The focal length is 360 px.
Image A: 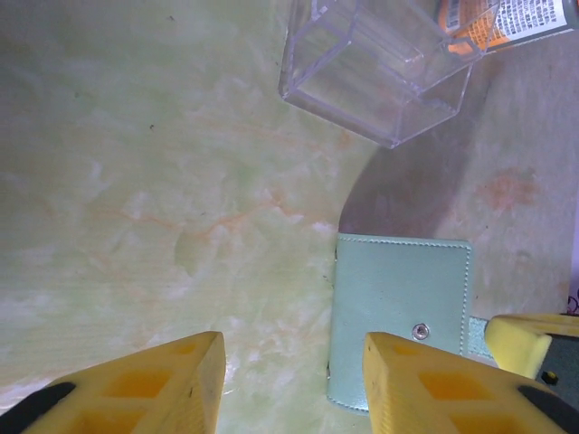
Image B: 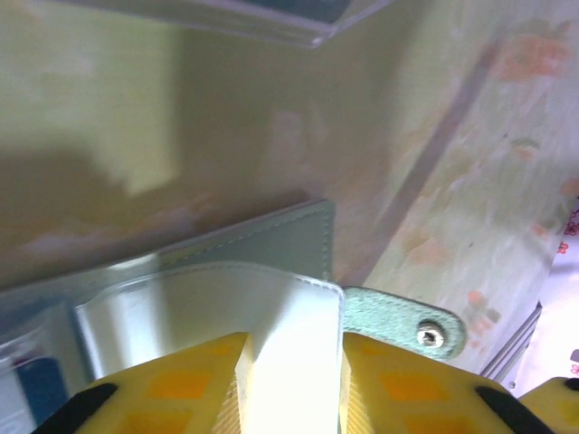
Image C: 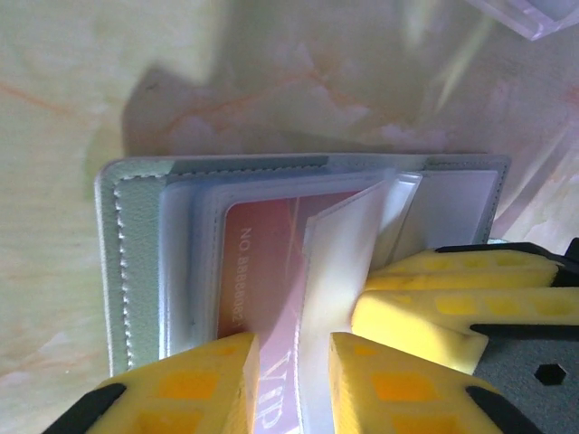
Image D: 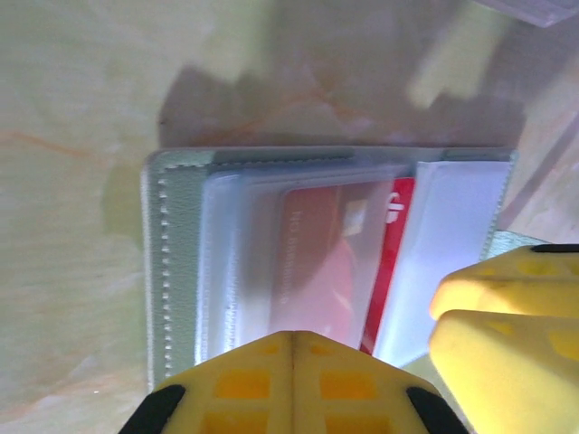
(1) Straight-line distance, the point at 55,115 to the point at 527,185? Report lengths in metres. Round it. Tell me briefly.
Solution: ~0.21 m
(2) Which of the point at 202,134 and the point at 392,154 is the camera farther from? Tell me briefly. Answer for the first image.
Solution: My answer is the point at 392,154.
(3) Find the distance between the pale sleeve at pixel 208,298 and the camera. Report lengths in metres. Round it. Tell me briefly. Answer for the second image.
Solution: About 0.09 m.
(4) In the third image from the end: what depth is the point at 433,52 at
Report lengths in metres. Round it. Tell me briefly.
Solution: The camera is 0.14 m from the point at 433,52.
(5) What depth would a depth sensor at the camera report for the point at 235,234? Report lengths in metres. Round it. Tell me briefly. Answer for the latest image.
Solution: 0.09 m.
